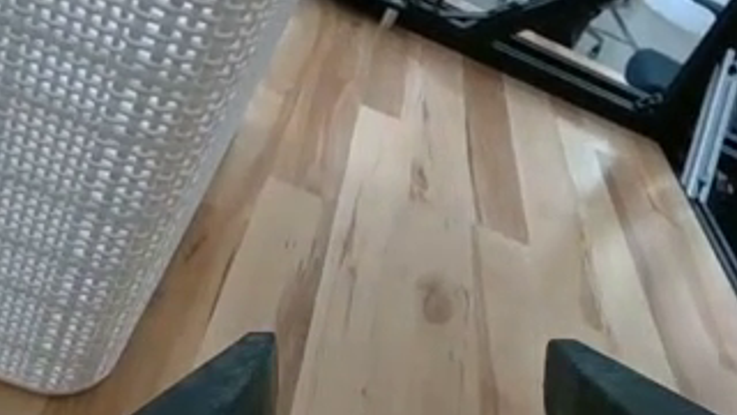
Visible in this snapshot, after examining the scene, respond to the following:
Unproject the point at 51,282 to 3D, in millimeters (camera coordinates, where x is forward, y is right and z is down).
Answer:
(225, -97, 23)

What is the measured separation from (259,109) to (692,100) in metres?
0.475

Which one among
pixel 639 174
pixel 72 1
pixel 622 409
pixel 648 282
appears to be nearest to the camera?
pixel 622 409

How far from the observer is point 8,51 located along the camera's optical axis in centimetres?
18.0

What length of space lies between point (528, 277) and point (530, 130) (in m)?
0.234

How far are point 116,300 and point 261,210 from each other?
0.176 m

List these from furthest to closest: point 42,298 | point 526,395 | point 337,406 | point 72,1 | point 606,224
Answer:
point 606,224, point 526,395, point 337,406, point 42,298, point 72,1

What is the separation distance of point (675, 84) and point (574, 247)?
331mm

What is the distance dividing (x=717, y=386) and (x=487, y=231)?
0.551 feet

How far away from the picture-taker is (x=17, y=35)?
0.583 feet

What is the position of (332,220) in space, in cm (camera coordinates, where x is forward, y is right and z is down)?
(42.8, -2.1, 0.8)

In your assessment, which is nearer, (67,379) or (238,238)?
(67,379)

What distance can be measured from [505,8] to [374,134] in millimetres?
279

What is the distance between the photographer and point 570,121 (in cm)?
72.9

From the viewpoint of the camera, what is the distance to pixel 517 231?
50.4cm

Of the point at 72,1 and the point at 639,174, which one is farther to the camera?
the point at 639,174

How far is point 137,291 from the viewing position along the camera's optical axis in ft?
0.792

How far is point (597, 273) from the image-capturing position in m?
0.505

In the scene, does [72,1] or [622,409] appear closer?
[622,409]

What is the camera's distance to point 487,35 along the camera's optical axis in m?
0.746

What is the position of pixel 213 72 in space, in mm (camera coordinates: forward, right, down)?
(185, -38, -33)

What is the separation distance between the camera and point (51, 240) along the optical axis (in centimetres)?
21.5

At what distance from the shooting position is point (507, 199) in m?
0.536
